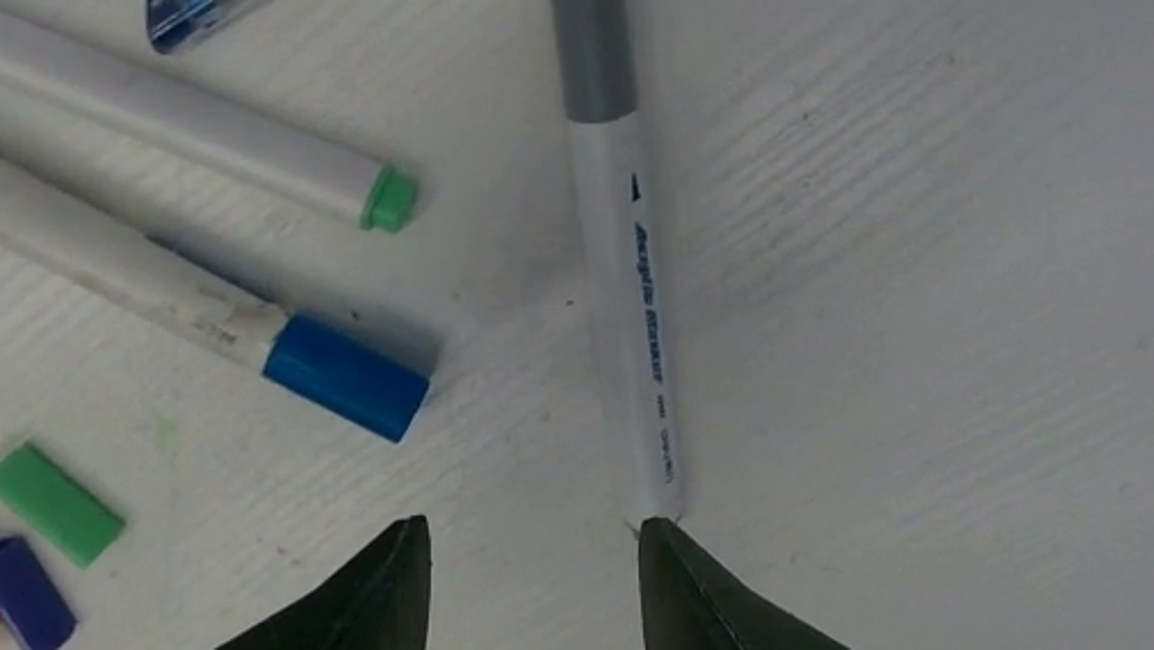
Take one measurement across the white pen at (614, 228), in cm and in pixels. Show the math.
Actual span ~ 1.3 cm
Edge pixels: (585, 232), (650, 224)
Span in pixels = sqrt((650 - 585)**2 + (232 - 224)**2) = 65 px
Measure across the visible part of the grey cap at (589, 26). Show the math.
Actual span ~ 1.2 cm
Edge pixels: (557, 31), (625, 22)
Span in pixels = sqrt((625 - 557)**2 + (31 - 22)**2) = 69 px
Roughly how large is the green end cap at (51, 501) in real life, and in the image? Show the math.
Actual span ~ 3.0 cm
Edge pixels: (2, 460), (107, 548)
Span in pixels = sqrt((107 - 2)**2 + (548 - 460)**2) = 137 px
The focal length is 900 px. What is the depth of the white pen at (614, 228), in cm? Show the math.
Distance = focal length * actual span / span in pixels = 900 * 1.3 / 65 = 18.0 cm
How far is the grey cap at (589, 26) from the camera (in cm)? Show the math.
Distance = focal length * actual span / span in pixels = 900 * 1.2 / 69 = 15.7 cm
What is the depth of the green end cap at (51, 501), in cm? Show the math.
Distance = focal length * actual span / span in pixels = 900 * 3.0 / 137 = 19.7 cm
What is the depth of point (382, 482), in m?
0.203
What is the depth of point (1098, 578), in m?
0.201
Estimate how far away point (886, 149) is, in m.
0.165
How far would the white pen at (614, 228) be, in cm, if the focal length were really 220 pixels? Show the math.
Distance = focal length * actual span / span in pixels = 220 * 1.3 / 65 = 4.4 cm
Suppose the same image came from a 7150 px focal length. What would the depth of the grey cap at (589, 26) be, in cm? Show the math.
Distance = focal length * actual span / span in pixels = 7150 * 1.2 / 69 = 124.3 cm
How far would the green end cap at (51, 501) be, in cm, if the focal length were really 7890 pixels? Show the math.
Distance = focal length * actual span / span in pixels = 7890 * 3.0 / 137 = 172.8 cm
